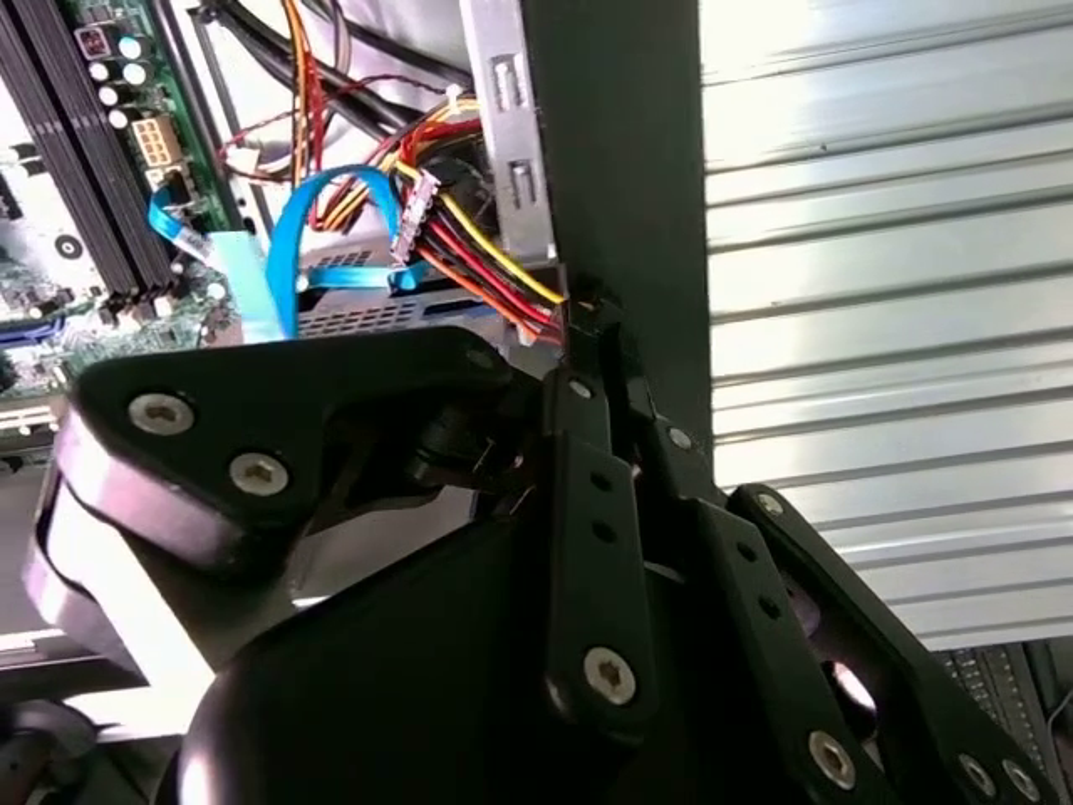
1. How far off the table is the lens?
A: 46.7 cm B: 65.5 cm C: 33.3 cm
C: 33.3 cm
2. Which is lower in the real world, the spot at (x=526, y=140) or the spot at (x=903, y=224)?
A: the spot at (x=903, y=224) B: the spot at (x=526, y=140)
A: the spot at (x=903, y=224)
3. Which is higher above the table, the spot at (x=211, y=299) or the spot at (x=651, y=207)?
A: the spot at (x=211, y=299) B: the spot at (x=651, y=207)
B: the spot at (x=651, y=207)
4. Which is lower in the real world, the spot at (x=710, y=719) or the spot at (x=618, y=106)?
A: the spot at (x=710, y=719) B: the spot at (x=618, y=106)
B: the spot at (x=618, y=106)
